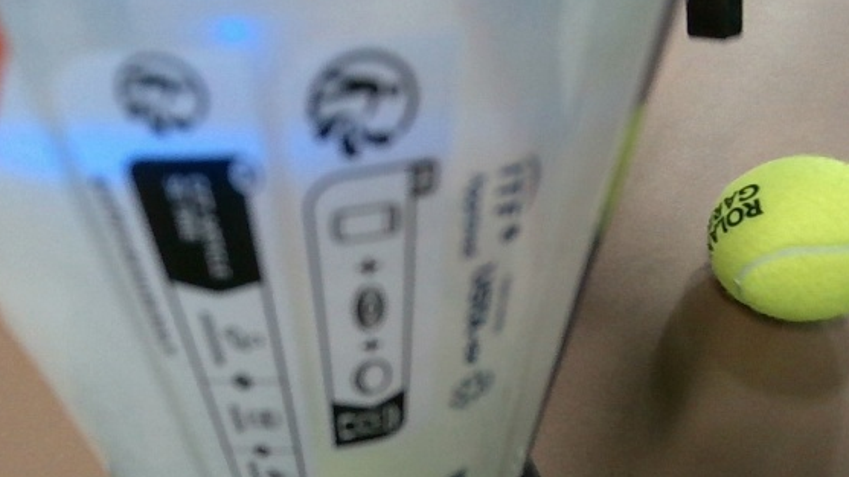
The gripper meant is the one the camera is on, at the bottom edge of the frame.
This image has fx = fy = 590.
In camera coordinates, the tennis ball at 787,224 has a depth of 9 inches.
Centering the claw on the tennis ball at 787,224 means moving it 7 inches right and 3 inches up.
